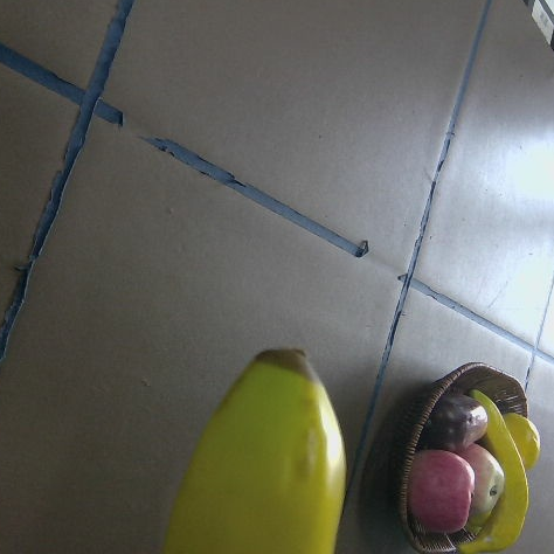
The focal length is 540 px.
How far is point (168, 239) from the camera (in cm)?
38.9
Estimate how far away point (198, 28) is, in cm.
38.3
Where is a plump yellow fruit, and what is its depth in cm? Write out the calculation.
Position in the image: (263, 484)
Edge pixels: (195, 451), (344, 451)
Apparent span = 344 - 195 = 149 px
Physical span ≈ 4.4 cm
Depth = focal length * physical span / apparent span = 540 * 4.4 / 149 = 15.9 cm
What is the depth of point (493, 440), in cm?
63.6
